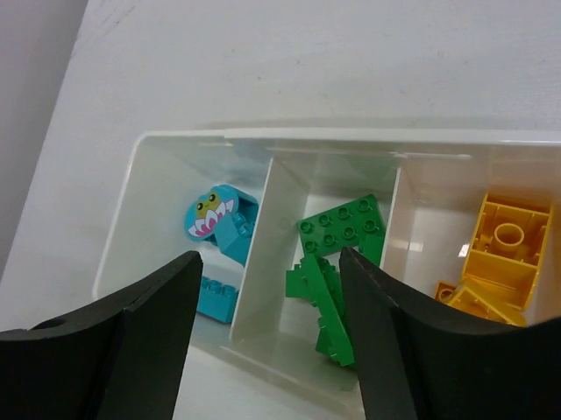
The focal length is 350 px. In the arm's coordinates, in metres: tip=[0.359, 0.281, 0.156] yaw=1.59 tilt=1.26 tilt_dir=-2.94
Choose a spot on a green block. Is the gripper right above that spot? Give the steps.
Green block: pixel (345, 225)
Where the gripper would land: (362, 287)
Error right in the picture ~ -0.004 m
Error up in the picture ~ 0.043 m
Picture right, in the arm's axes = (cos(yaw), sin(yaw)) = (cos(1.59), sin(1.59)) = (-0.019, 1.000)
Picture up, in the arm's axes = (-sin(yaw), cos(yaw)) = (-1.000, -0.019)
Move = error right * picture right + error up * picture up = -0.004 * (-0.019, 1.000) + 0.043 * (-1.000, -0.019) = (-0.043, -0.005) m
Target = tip + move = (0.359, 0.281) + (-0.043, -0.005) = (0.316, 0.276) m
Length of the move = sqrt((-0.043)**2 + (-0.005)**2) = 0.043 m
Lined up (within 0.02 m)? 0.043 >= 0.02, so no
